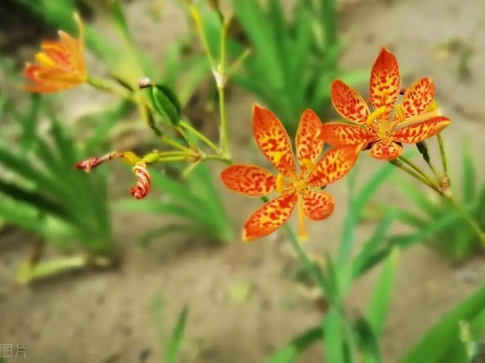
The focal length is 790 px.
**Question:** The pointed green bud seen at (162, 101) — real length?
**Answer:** About 2.1 centimetres.

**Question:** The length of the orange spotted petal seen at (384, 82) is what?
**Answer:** About 2.6 centimetres.

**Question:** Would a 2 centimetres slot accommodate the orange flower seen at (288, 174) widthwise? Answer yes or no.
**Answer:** No.

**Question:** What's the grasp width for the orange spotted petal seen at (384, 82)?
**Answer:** About 1.2 centimetres.

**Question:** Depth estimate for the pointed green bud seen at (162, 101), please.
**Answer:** About 30.5 centimetres.

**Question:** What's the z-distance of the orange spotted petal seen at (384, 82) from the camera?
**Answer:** About 30.3 centimetres.

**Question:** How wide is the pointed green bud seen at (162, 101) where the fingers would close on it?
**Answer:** About 1.1 centimetres.

